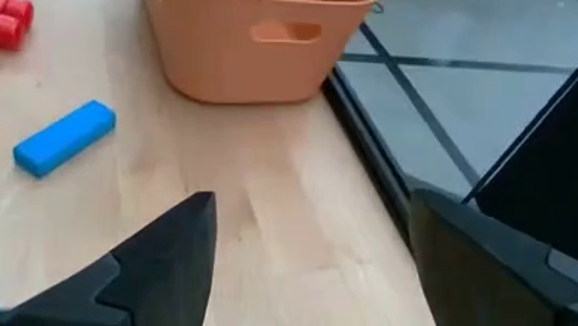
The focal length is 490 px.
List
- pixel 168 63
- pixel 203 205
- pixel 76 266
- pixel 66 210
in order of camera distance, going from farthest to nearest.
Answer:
pixel 168 63
pixel 66 210
pixel 76 266
pixel 203 205

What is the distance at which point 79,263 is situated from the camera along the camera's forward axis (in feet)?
0.96

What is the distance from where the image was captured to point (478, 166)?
6.153 ft

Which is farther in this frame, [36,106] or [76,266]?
[36,106]

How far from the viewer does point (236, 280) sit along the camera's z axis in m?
0.32

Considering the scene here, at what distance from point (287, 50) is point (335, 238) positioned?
0.15 m

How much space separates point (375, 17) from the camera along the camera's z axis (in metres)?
2.54

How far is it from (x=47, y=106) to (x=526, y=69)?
268.0 centimetres

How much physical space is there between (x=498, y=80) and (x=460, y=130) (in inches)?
23.21

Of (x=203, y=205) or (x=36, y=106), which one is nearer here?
(x=203, y=205)

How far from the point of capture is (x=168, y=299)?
7.4cm

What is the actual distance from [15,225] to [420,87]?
80.47 inches

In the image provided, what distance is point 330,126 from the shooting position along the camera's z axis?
0.45m

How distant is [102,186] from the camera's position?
0.34 m

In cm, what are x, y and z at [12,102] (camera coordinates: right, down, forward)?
(-21.6, -4.7, 36.4)

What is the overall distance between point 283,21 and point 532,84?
2.46 metres

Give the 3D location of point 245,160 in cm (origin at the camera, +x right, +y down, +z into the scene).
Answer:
(-3.5, -0.2, 39.3)

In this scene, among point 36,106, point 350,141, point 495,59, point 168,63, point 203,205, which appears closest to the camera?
point 203,205

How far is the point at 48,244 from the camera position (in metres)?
0.30

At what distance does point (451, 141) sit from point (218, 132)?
1692mm

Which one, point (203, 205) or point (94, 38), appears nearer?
point (203, 205)

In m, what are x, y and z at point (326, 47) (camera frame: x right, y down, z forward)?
(0.031, -0.098, 0.405)

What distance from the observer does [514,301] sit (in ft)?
0.23
